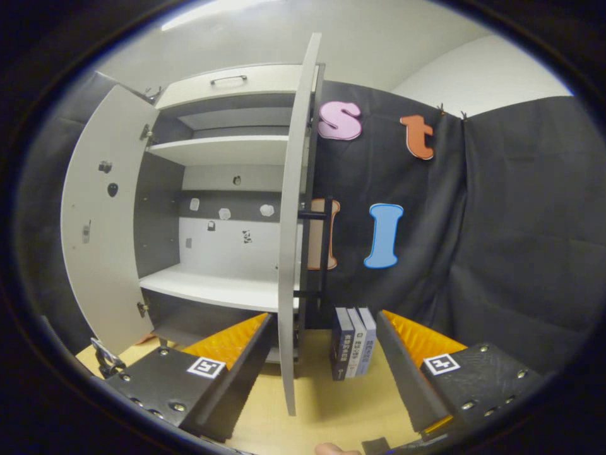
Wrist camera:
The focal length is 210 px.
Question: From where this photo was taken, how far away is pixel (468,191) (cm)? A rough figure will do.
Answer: approx. 74 cm

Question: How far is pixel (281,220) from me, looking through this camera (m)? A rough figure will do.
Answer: approx. 0.20 m

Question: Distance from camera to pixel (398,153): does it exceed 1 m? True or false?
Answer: false

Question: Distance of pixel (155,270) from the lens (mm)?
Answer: approx. 573 mm

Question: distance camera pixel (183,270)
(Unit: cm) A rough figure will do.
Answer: approx. 66 cm

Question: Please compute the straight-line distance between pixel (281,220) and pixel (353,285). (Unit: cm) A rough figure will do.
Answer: approx. 74 cm

